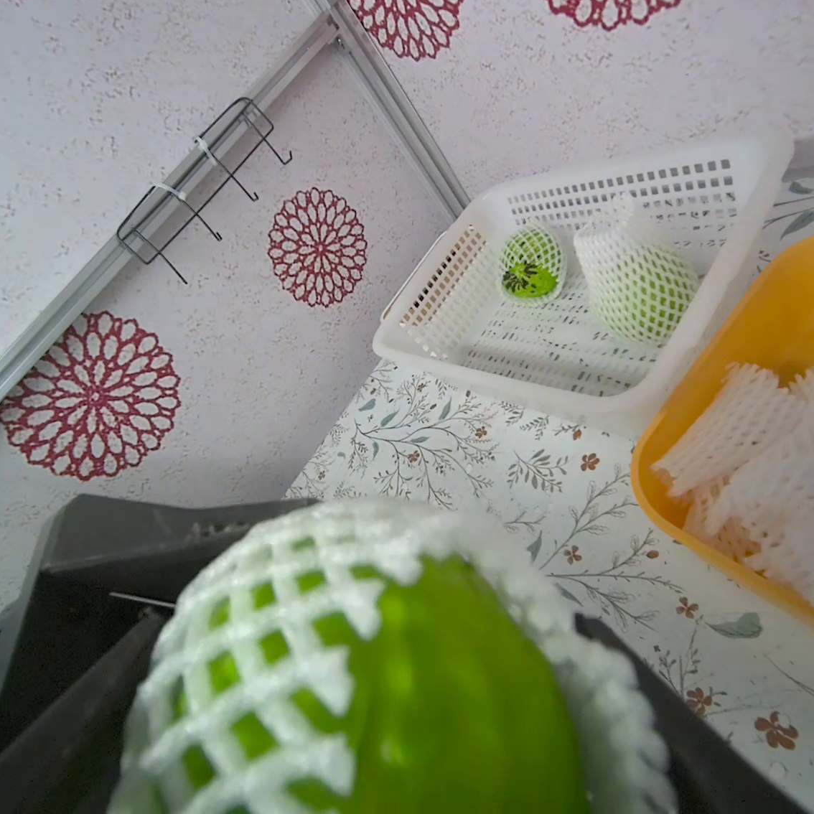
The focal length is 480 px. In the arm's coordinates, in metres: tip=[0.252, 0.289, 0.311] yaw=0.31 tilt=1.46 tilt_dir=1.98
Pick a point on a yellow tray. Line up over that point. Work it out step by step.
Yellow tray: pixel (791, 327)
Where the gripper would land: below the picture
Error right in the picture ≈ 0.187 m
Error up in the picture ≈ 0.268 m
Picture right, in the arm's axes = (cos(yaw), sin(yaw)) = (cos(0.31), sin(0.31)) = (0.952, 0.305)
Picture up, in the arm's axes = (-sin(yaw), cos(yaw)) = (-0.305, 0.952)
Move = error right * picture right + error up * picture up = 0.187 * (0.952, 0.305) + 0.268 * (-0.305, 0.952) = (0.096, 0.312) m
Goal = tip + move = (0.252, 0.289) + (0.096, 0.312) = (0.348, 0.601) m
Length of the move = sqrt(0.096^2 + 0.312^2) = 0.326 m
Already lined up (within 0.02 m)? 0.326 >= 0.02, so no
